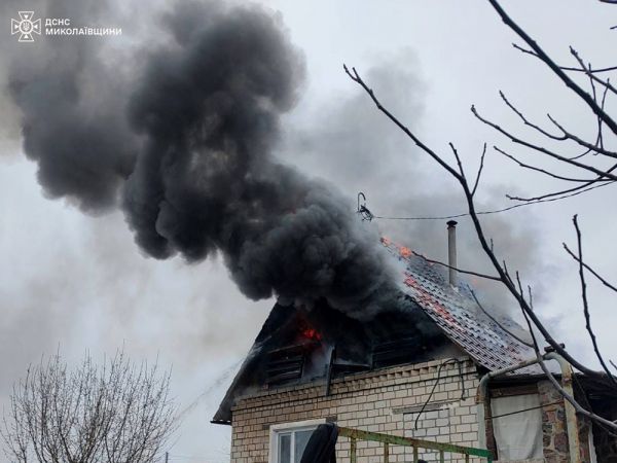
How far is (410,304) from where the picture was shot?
10.7m

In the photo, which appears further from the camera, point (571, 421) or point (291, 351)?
point (291, 351)

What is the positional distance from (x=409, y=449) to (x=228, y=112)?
260 inches

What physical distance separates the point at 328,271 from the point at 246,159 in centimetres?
269

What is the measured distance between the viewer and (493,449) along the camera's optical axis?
8.90m

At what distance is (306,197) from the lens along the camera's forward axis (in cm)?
1255

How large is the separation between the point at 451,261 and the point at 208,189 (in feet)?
16.2

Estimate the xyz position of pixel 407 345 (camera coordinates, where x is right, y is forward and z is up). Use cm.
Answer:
(149, 1045, -170)

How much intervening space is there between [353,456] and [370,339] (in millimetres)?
5970

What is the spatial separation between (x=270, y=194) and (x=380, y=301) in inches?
119

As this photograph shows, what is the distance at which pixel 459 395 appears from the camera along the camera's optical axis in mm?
9500

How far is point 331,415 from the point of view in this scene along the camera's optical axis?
36.0 feet

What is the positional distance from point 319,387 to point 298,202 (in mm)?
3374

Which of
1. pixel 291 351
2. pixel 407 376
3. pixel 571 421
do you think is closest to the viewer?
pixel 571 421

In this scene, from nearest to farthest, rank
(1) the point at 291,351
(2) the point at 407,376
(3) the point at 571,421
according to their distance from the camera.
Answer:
(3) the point at 571,421, (2) the point at 407,376, (1) the point at 291,351

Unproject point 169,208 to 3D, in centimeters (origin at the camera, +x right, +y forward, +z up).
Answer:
(-247, 1236, 41)

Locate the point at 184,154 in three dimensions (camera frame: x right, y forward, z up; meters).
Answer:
(-2.24, 12.63, 1.39)

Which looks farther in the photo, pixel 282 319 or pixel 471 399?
pixel 282 319

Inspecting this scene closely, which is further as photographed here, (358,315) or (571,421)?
(358,315)

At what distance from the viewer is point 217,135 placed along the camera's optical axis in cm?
1284

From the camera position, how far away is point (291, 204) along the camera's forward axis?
1270 centimetres

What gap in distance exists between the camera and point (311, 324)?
39.4ft

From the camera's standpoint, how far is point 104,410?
14117 millimetres
